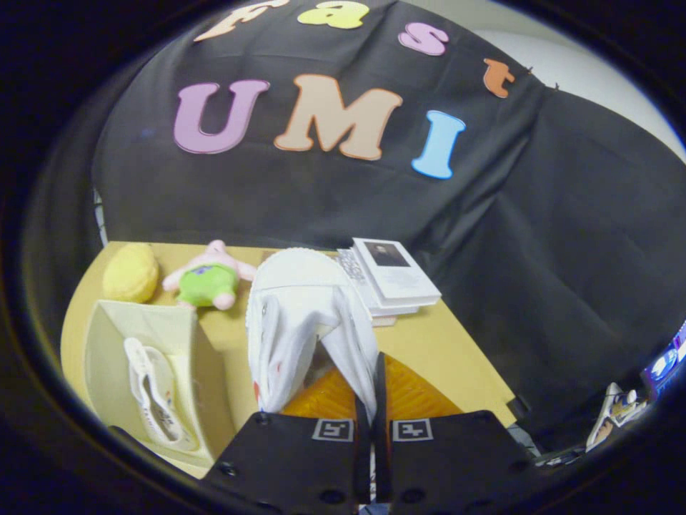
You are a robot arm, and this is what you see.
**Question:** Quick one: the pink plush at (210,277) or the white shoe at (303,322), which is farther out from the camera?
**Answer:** Looks like the pink plush.

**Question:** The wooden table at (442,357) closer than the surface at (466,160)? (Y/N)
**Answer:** Y

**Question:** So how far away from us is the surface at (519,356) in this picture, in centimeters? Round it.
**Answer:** Maybe 75 cm.

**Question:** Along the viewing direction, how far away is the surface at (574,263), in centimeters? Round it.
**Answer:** Somewhere near 58 cm.

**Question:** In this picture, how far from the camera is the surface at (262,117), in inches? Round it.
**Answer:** Maybe 22 in.

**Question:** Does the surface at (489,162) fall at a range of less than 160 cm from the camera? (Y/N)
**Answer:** Y

